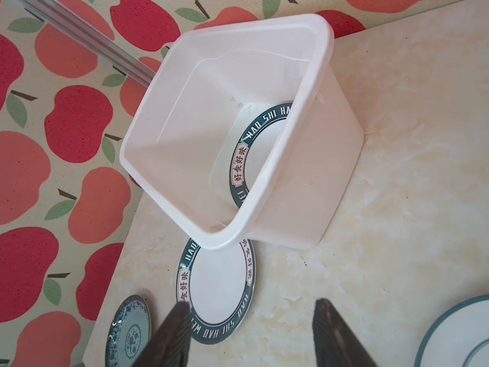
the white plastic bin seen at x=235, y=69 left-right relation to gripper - left
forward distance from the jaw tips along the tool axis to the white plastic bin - 16 inches
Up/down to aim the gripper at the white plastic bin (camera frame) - up
